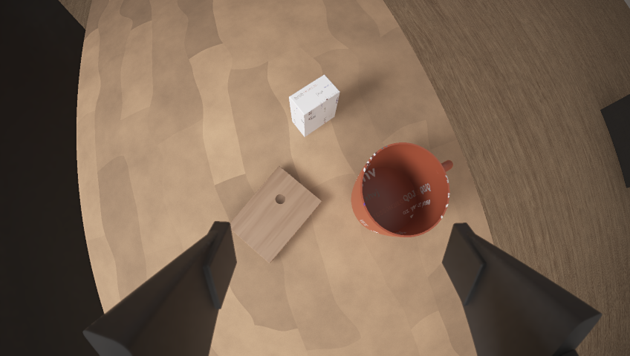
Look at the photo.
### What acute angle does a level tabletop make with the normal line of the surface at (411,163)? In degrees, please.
3 deg

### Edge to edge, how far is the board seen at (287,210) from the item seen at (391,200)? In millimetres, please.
33 millimeters

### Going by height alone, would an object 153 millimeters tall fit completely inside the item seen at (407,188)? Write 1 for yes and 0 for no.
0

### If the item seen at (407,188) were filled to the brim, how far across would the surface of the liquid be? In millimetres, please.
84 millimeters

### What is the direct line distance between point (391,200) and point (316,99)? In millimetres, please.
143 millimeters

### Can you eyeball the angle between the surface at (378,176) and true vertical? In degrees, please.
90 deg

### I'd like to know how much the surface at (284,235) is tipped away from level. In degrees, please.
0 deg

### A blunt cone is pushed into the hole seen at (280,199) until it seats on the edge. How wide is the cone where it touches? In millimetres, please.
11 millimeters

